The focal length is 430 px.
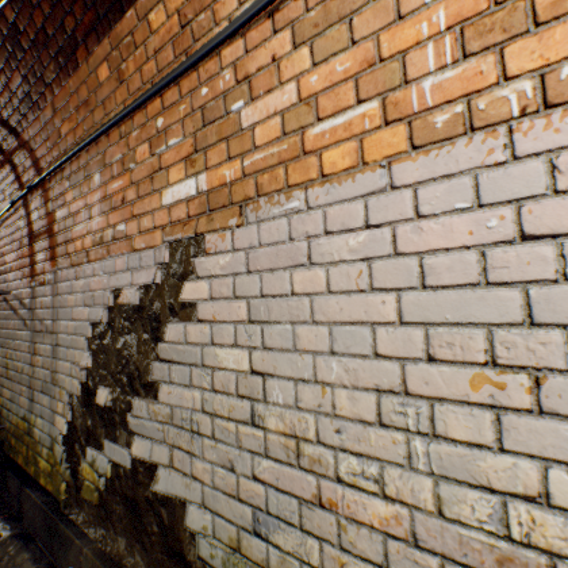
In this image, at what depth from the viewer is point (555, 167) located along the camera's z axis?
3.05 ft

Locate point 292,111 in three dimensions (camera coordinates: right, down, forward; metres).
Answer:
(0.03, -0.60, 1.45)

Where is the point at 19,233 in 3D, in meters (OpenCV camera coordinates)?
(-2.48, -0.48, 3.92)

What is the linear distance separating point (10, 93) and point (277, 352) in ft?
11.0

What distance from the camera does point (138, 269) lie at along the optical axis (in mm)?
2221

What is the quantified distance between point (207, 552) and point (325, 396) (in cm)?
89

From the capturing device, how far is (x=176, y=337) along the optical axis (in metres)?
1.93

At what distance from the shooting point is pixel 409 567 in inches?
46.2

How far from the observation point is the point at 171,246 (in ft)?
6.63

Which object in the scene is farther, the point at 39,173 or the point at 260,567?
the point at 39,173

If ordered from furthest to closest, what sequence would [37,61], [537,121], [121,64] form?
1. [37,61]
2. [121,64]
3. [537,121]

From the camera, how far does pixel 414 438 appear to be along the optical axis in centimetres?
116

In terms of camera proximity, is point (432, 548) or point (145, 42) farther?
point (145, 42)

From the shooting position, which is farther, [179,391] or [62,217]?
[62,217]

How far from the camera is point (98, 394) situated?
2518mm

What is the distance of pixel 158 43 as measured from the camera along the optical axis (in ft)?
6.48

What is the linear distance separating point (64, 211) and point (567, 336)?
313 cm

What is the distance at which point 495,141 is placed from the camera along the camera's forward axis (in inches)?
39.7

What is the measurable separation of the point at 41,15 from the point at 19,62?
60 cm

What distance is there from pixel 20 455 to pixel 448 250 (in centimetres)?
399

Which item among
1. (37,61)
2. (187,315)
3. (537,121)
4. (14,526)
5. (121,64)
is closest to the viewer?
(537,121)

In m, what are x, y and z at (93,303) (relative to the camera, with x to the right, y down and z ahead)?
(-1.20, 0.12, 2.68)

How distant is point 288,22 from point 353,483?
1.49 metres
